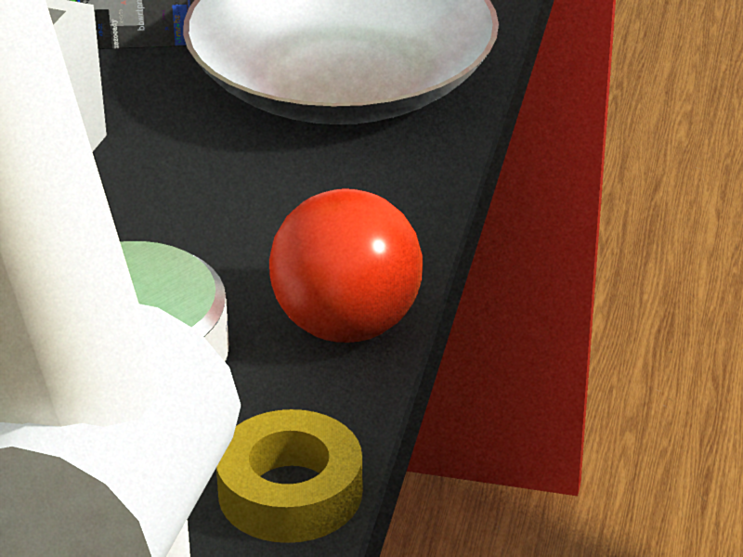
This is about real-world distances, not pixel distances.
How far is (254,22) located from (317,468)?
347 mm

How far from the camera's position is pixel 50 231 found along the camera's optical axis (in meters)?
0.563

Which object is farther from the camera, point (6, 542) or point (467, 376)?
point (467, 376)

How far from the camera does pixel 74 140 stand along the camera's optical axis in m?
0.564

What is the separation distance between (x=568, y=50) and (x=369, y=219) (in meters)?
0.692

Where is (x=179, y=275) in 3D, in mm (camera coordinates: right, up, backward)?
(-83, 1, -887)

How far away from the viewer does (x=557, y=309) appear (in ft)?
5.491

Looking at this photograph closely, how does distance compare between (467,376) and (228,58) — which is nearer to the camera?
(228,58)

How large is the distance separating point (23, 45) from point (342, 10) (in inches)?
23.35

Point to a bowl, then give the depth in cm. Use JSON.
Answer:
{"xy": [340, 53], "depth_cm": 109.8}

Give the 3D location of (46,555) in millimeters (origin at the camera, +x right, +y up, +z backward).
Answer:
(-96, -82, -610)

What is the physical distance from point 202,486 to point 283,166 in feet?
1.313

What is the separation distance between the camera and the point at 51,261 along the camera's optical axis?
1.857 feet

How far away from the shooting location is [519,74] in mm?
1090

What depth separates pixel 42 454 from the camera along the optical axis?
58.5 centimetres

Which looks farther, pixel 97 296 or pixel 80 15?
pixel 80 15

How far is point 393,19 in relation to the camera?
111.5cm

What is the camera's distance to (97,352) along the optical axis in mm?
587
